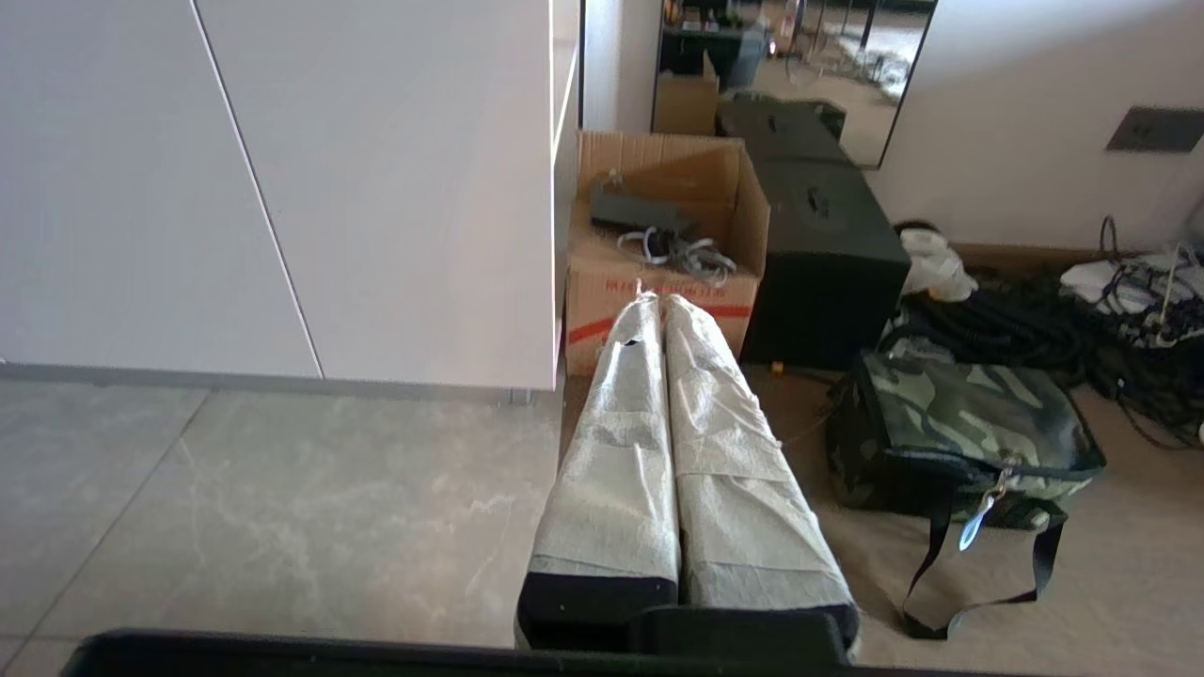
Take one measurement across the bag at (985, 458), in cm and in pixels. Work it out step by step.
Real size ≈ 30.2 cm
Edge pixels: (884, 510), (1078, 412)
Apparent size = sqrt((1078 - 884)^2 + (510 - 412)^2) = 217 px
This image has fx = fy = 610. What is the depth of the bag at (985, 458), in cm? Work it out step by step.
Distance = focal length * real size / apparent size = 610 * 30.2 / 217 = 84.9 cm
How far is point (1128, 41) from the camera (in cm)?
113.8
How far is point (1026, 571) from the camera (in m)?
0.851
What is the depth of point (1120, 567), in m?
0.865
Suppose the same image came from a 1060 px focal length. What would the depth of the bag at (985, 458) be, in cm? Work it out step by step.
Distance = focal length * real size / apparent size = 1060 * 30.2 / 217 = 147.5 cm
